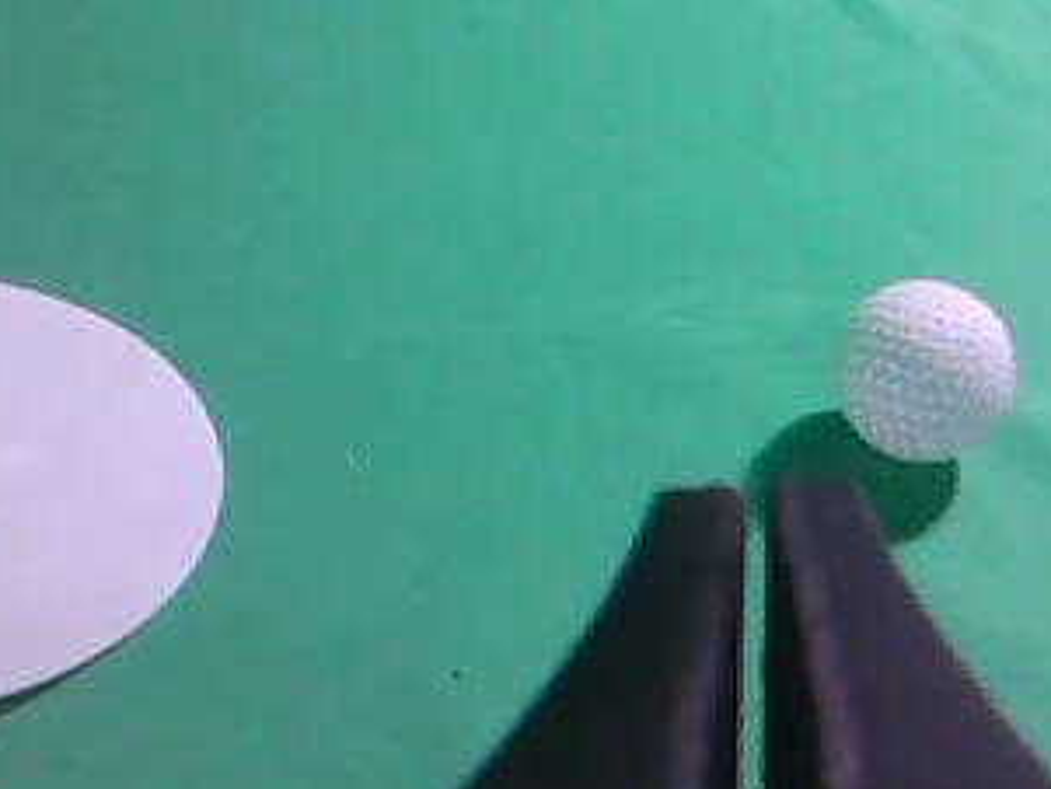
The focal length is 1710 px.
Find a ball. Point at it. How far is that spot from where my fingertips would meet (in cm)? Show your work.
Where the fingertips would meet: at (771, 609), depth ≈ 12.0 cm
Ball: at (927, 378), depth ≈ 36.8 cm
Forward = object depth - fingertip depth = 36.8 - 12.0 = 24.8 cm
Right of the fingertips ≈ 3.8 cm
Down from the fingertips ≈ 1.6 cm
Total distance = √(forward² + right² + down²) = √(24.8² + 3.8² + 1.6²) = 25.1 cm
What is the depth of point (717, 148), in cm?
50.2
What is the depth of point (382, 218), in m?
0.45
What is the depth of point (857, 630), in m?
0.10
